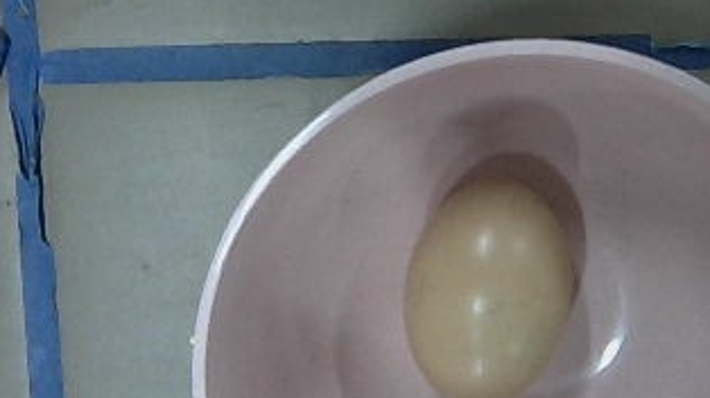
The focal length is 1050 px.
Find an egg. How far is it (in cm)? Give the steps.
Location: (491, 270)
Opposite edges: (405, 292), (573, 292)
Apparent size = 573 - 405 = 168 px
Actual size ≈ 4.2 cm
Distance = focal length * actual size / apparent size = 1050 * 4.2 / 168 = 26.2 cm
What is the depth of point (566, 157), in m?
0.280
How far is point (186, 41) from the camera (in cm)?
29.0
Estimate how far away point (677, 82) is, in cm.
21.8
